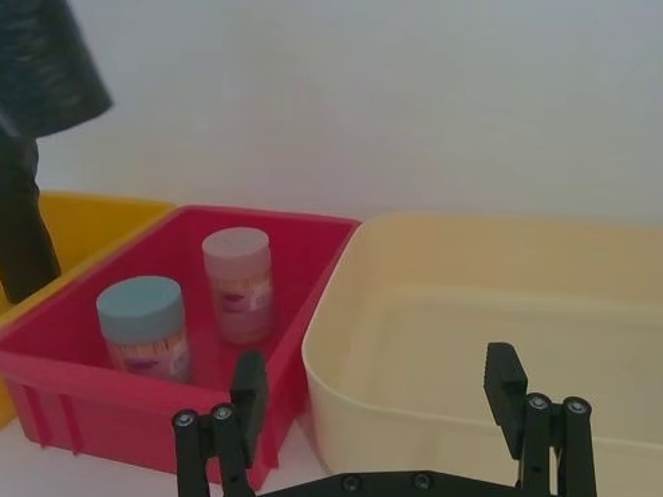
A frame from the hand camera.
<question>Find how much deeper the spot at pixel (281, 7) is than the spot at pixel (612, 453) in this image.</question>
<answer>0.250 m</answer>
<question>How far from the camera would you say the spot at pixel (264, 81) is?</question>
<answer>0.514 m</answer>
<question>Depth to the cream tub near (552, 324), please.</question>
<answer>0.428 m</answer>
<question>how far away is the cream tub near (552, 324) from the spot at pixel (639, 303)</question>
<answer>0.079 m</answer>
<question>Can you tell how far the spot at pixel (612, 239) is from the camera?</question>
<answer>0.432 m</answer>
